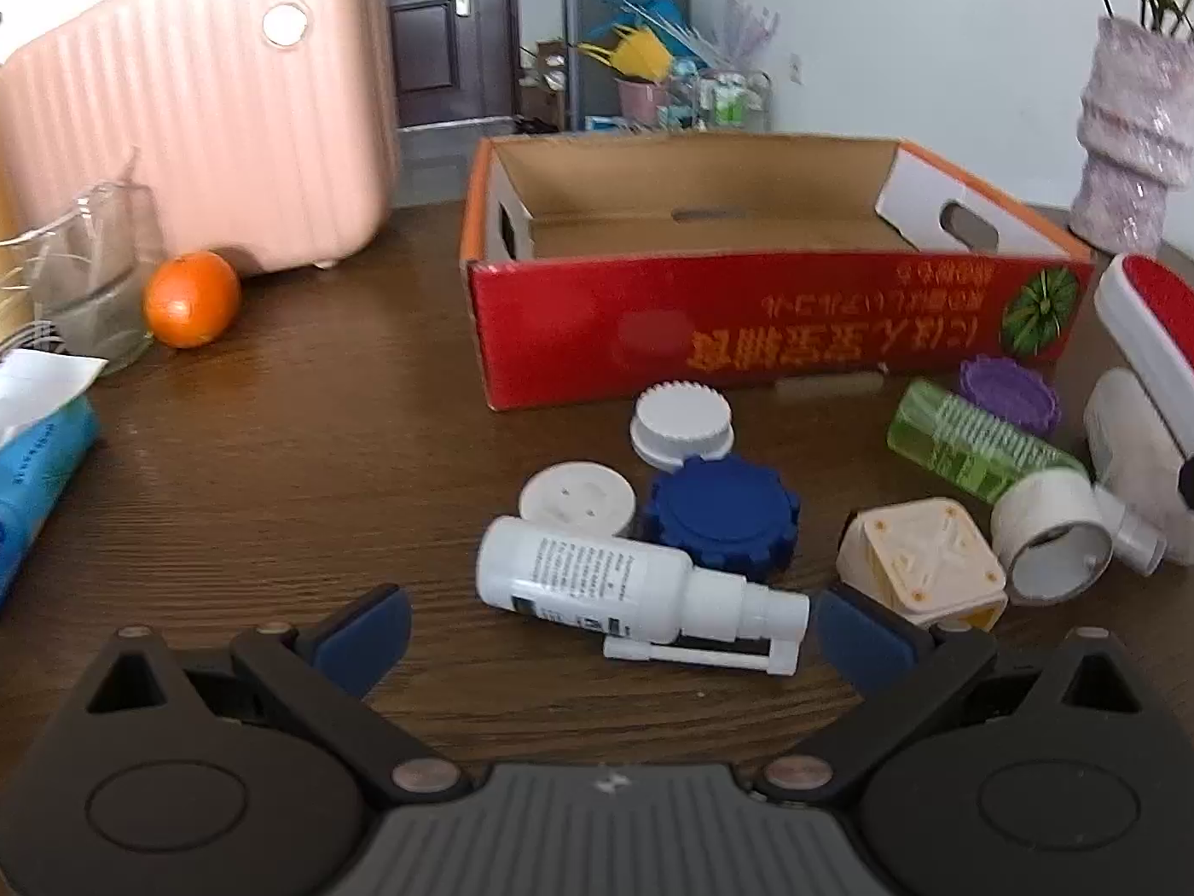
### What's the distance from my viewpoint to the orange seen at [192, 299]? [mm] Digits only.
308

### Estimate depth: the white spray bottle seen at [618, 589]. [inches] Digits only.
6.8

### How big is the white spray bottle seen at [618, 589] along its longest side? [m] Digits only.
0.097

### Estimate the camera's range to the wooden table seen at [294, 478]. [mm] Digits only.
243

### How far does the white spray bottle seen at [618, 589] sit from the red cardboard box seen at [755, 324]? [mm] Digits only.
139

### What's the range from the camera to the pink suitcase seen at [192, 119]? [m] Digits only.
0.302

